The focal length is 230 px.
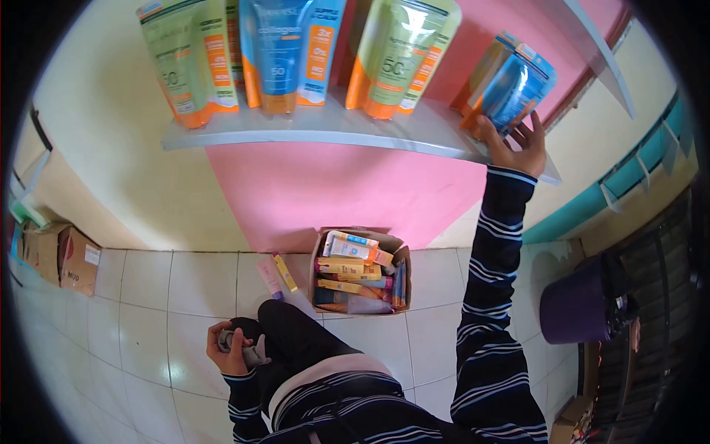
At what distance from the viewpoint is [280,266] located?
2.402 feet

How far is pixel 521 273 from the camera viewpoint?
100.6 centimetres

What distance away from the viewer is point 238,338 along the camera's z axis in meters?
0.295

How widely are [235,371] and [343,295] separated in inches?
17.74

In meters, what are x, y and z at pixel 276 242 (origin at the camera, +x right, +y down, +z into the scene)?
(-0.267, 0.041, 0.723)

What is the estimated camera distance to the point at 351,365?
0.425 m

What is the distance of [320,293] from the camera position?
0.712 metres

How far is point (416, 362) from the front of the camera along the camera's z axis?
70.8cm

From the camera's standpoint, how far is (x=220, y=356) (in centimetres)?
26.0

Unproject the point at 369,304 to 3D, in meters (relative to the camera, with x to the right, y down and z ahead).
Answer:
(0.038, 0.218, 0.643)

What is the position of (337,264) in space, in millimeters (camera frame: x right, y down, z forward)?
(-55, 100, 650)

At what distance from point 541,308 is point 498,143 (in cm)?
122.2

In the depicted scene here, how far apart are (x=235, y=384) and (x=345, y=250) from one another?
46.0 cm

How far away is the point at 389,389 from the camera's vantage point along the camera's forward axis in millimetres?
346

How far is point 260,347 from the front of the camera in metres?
0.355

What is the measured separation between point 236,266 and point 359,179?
56.8 centimetres
